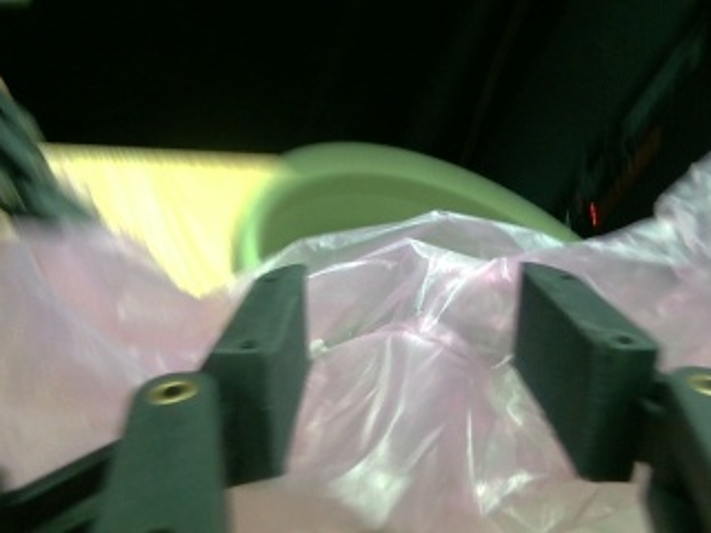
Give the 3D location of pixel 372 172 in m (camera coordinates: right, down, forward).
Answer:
(0.010, -0.054, 0.278)

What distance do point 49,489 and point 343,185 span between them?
22.7 centimetres

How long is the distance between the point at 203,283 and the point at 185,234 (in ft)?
0.209

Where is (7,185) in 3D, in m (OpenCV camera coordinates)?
(-0.148, -0.035, 0.210)

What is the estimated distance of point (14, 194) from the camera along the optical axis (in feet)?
0.692

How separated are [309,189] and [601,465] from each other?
8.23 inches

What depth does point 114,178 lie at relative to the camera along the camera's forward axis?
0.473 metres

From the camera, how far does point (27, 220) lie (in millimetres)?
215

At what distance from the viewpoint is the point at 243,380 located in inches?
2.81

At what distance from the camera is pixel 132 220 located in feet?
1.444

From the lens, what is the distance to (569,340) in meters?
0.077

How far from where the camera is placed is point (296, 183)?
0.820ft

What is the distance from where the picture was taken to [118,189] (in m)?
0.465

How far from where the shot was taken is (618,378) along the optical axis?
69 millimetres

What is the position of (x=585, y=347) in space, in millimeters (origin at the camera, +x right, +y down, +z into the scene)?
(35, 12, 72)
